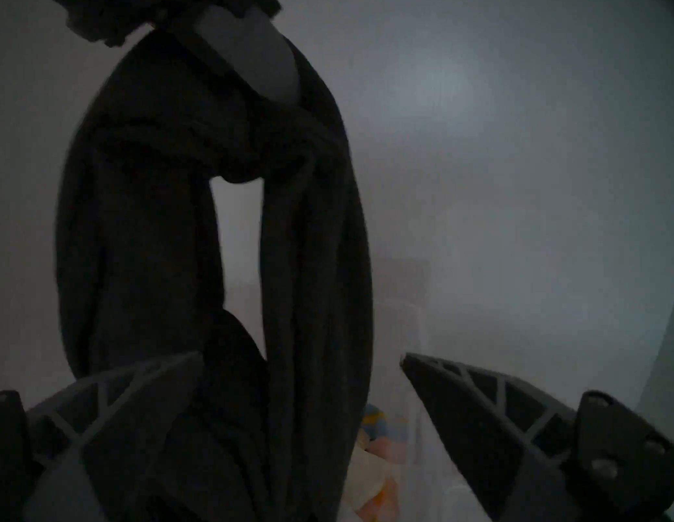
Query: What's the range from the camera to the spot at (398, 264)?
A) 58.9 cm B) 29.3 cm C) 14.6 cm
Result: A
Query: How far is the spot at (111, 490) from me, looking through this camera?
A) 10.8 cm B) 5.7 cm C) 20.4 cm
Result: B
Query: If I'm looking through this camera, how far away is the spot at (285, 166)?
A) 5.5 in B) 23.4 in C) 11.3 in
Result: A
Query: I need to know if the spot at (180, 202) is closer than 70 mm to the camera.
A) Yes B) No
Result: B
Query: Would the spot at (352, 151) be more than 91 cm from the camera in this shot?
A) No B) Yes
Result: A
